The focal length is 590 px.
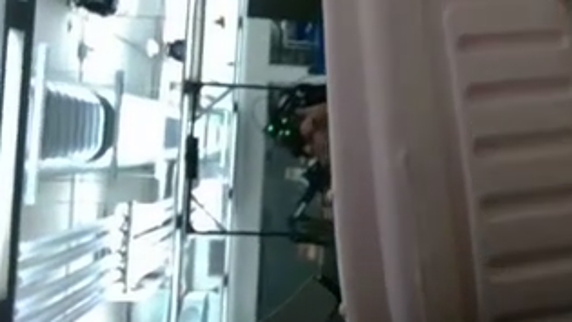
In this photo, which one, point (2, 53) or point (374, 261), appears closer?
point (374, 261)

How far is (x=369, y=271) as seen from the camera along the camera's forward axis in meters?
0.062

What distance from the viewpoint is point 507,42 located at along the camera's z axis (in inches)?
2.32

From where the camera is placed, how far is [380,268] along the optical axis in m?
0.061

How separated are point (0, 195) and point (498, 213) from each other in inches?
113.83

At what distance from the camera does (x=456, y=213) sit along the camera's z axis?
0.191ft

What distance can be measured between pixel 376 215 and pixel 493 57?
0.021 metres

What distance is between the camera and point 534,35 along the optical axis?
5.9cm

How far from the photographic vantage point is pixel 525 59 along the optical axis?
0.058m

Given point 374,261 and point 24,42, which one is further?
point 24,42

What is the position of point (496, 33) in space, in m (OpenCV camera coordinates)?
(0.022, -0.013, 0.059)

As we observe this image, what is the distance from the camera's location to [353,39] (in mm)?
63

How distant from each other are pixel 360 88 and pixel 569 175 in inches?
0.93

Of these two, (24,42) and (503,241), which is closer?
(503,241)

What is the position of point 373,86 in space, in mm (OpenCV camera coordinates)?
(9, -8, 61)

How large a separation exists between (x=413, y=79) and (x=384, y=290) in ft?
0.072

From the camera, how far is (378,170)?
0.060 m

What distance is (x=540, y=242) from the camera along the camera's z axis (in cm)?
5.7

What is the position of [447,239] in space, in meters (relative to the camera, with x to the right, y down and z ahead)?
(0.016, 0.008, 0.058)
